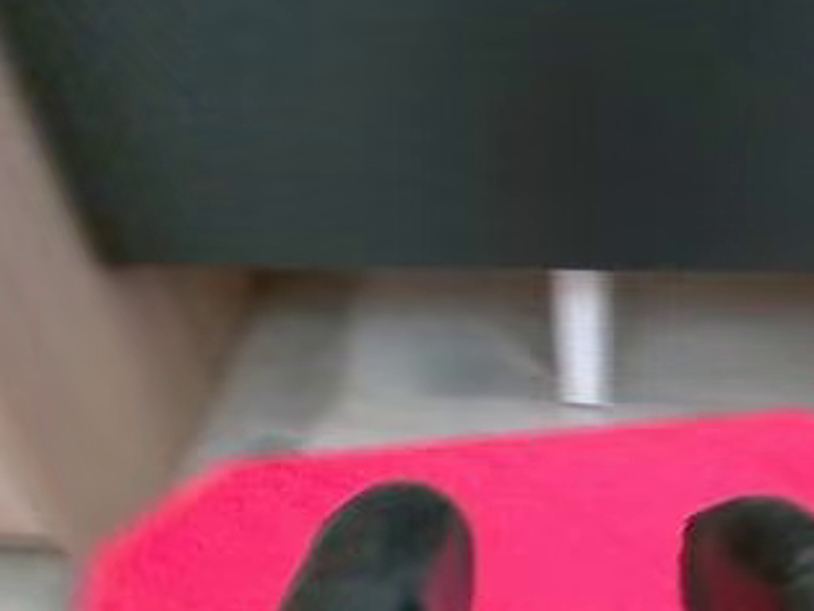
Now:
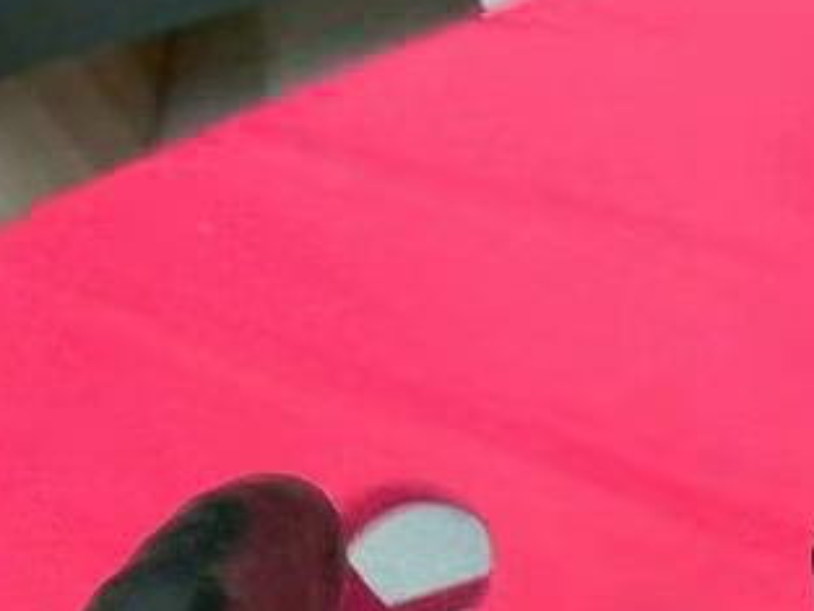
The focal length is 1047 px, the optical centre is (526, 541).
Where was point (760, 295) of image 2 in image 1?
out of view
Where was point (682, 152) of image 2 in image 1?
hidden
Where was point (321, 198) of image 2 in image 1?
[507, 512]
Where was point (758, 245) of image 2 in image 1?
out of view
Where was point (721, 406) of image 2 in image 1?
out of view
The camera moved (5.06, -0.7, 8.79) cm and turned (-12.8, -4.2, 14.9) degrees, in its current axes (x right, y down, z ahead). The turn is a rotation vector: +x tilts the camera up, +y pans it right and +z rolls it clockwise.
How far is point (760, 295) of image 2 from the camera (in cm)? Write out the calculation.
Same point in image 1: out of view, so can't triangulate
Depth by eye ≈ 17.9 cm
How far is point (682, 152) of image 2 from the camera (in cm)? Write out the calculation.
Same point in image 1: hidden, so can't triangulate
Depth by eye ≈ 20.4 cm
